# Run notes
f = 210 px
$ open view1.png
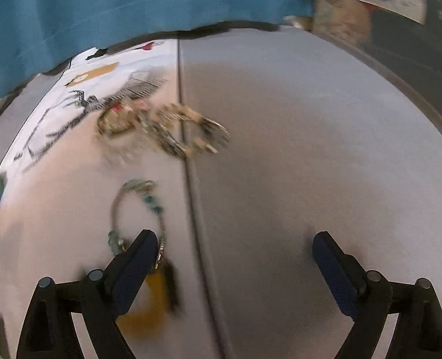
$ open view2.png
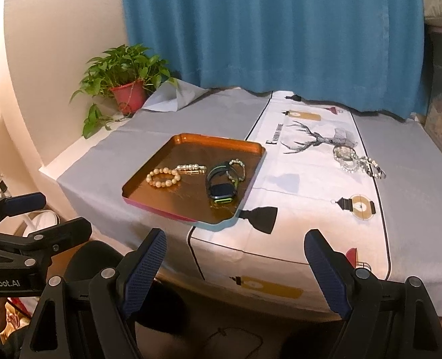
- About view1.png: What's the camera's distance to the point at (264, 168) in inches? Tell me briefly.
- Approximately 5.9 inches.
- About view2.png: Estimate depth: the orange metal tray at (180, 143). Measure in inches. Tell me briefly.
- I'd say 21.5 inches.
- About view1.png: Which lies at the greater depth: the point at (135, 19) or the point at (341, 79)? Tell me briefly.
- Looks like the point at (135, 19).
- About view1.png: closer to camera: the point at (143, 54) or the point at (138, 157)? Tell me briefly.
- That would be the point at (138, 157).
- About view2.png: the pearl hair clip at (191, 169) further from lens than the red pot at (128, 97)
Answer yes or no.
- No.
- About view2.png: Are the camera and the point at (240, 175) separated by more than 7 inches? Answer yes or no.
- Yes.
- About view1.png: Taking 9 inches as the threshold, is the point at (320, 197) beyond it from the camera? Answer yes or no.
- No.
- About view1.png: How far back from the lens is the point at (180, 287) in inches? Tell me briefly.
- 4.1 inches or so.
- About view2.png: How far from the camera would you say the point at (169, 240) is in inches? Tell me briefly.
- I'd estimate 13.5 inches.
